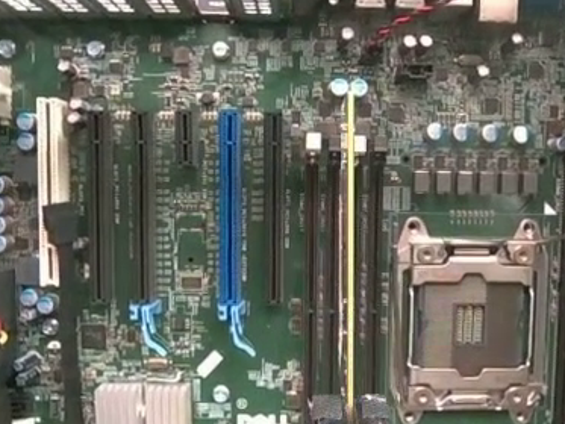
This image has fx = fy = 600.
* **distance the spot at (108,64) to the spot at (547,29) (m):** 0.211
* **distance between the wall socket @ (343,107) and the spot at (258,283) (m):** No wall socket in this image.
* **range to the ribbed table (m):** Can't see any ribbed table.
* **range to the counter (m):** Not in this picture.
* **the CPU socket range from camera (m):** 0.285
